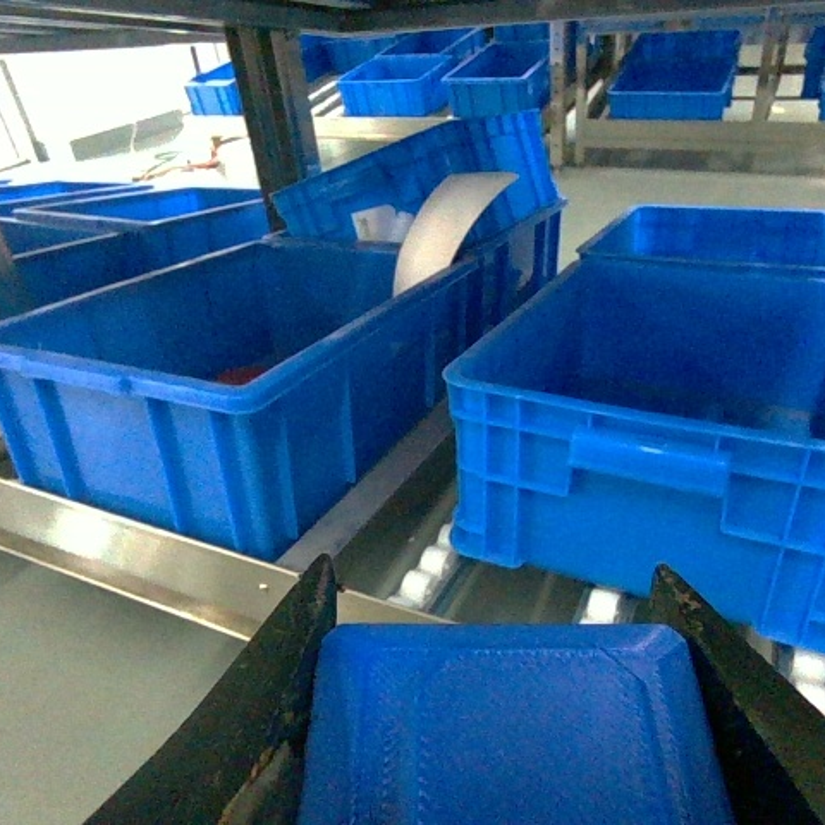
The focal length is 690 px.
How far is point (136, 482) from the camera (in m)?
0.612
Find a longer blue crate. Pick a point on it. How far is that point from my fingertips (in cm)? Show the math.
Where the fingertips would meet: pixel (496, 582), depth ≈ 10.0 cm
Longer blue crate: pixel (446, 726), depth ≈ 7.0 cm
Forward = object depth - fingertip depth = 7.0 - 10.0 = -3.0 cm
Right of the fingertips ≈ -0.8 cm
Down from the fingertips ≈ 0.8 cm
Distance = √(forward² + right² + down²) = √((-3.0)² + (-0.8)² + 0.8²) = 3.2 cm
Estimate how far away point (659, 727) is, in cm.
7.2
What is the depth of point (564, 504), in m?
0.524
